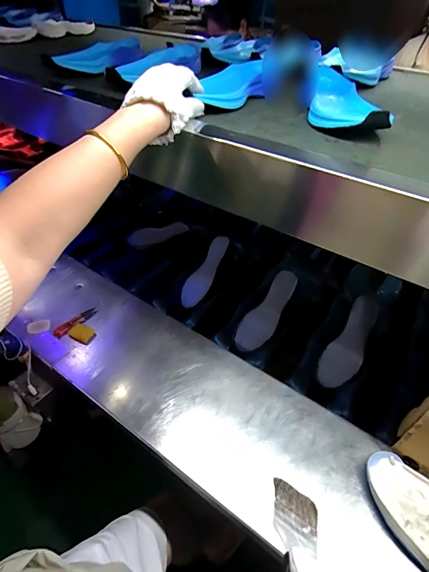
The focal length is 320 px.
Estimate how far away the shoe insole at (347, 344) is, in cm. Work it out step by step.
Edge pixels: (376, 297), (322, 386)
Real size ≈ 23.2 cm
Size in the image = √((376 − 322)² + (386 − 297)²) = 104 px
Distance = focal length × real size / size in the image = 320 × 23.2 / 104 = 71.4 cm
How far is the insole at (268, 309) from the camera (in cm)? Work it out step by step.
Edge pixels: (296, 276), (238, 350)
Real size ≈ 22.7 cm
Size in the image = √((296 − 238)² + (350 − 276)²) = 94 px
Distance = focal length × real size / size in the image = 320 × 22.7 / 94 = 77.3 cm
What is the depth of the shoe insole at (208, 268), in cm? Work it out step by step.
Edge pixels: (228, 239), (183, 306)
Real size ≈ 22.2 cm
Size in the image = √((228 − 183)² + (306 − 239)²) = 81 px
Distance = focal length × real size / size in the image = 320 × 22.2 / 81 = 87.7 cm
